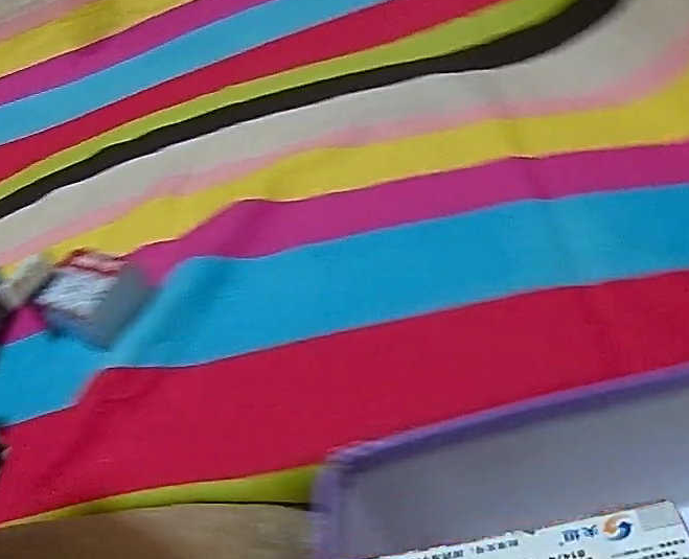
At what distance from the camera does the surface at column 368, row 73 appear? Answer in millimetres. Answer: The surface at column 368, row 73 sits about 473 millimetres away.
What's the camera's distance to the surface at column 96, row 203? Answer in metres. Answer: Depth: 0.44 metres.
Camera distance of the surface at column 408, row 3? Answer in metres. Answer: Its depth is about 0.53 metres.
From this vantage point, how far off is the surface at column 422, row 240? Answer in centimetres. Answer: About 31 centimetres.
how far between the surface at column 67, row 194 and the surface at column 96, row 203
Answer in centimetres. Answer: Best guess: 5 centimetres.
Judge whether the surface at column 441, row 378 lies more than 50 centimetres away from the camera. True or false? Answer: false
